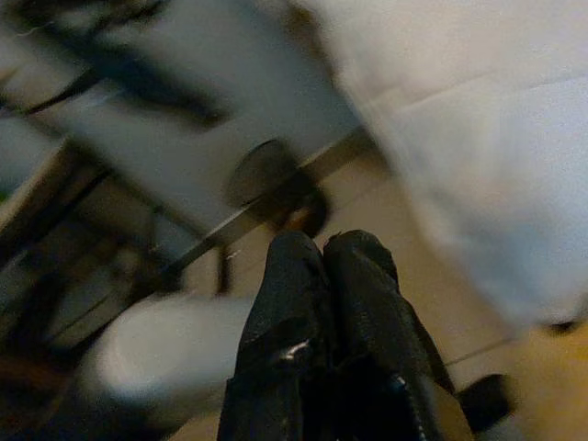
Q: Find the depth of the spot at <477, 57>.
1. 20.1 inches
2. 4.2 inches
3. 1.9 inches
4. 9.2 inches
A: 4. 9.2 inches
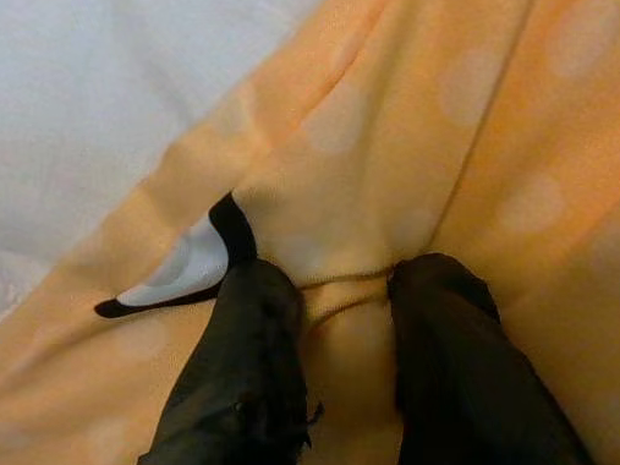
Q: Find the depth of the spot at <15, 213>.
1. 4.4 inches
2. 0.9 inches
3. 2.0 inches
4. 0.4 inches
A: 1. 4.4 inches
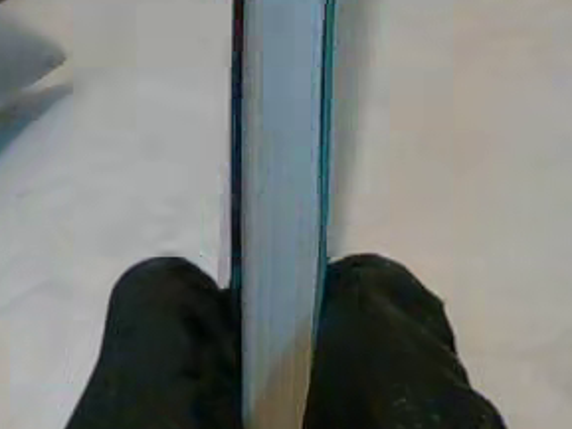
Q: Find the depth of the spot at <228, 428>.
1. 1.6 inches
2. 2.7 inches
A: 2. 2.7 inches
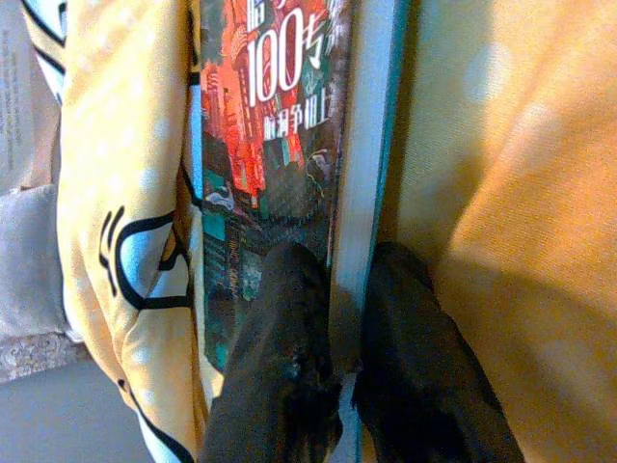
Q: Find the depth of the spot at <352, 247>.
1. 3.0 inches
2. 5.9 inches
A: 1. 3.0 inches
